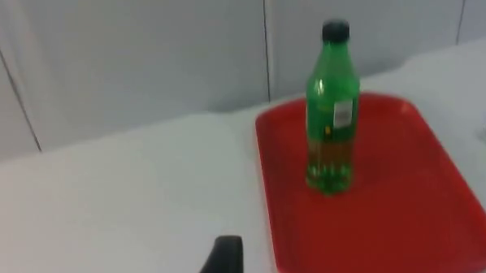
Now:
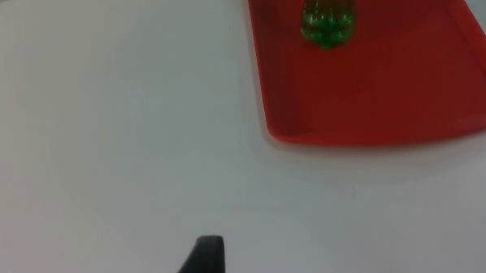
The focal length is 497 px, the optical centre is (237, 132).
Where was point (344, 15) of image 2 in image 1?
[344, 169]
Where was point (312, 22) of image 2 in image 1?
[315, 174]
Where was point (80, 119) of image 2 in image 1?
[109, 259]
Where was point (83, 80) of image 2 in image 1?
[113, 222]
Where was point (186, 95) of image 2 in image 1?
[204, 237]
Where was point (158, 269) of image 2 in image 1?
out of view
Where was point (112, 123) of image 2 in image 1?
[137, 263]
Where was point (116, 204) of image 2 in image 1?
out of view
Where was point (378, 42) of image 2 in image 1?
[374, 192]
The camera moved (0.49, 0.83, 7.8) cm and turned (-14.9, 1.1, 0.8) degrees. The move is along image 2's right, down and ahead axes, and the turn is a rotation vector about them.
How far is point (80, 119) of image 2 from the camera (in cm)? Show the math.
Match in image 1: (109, 259)
Lens distortion: small
Without the rotation = (109, 259) rotated by (14.9, -1.1, -0.8) degrees = (104, 129)
Disparity in x = 104 - 80 = 24 px
Pixels from centre = 104 - 237 = -133 px
Depth = (focal length * move right - pixels from centre * move ahead) / disparity = (497 * 0.49 - (-133) * 7.8) / 24 = (243.53 - (-1037.4)) / 24 = 1280.93 / 24 = 53.4 cm
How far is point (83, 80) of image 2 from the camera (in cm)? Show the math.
Match in image 1: (113, 222)
Lens distortion: small
Without the rotation = (113, 222) rotated by (14.9, -1.1, -0.8) degrees = (105, 94)
Disparity in x = 105 - 83 = 22 px
Pixels from centre = 105 - 237 = -132 px
Depth = (focal length * move right - pixels from centre * move ahead) / disparity = (497 * 0.49 - (-132) * 7.8) / 22 = (243.53 - (-1029.6)) / 22 = 1273.13 / 22 = 57.9 cm
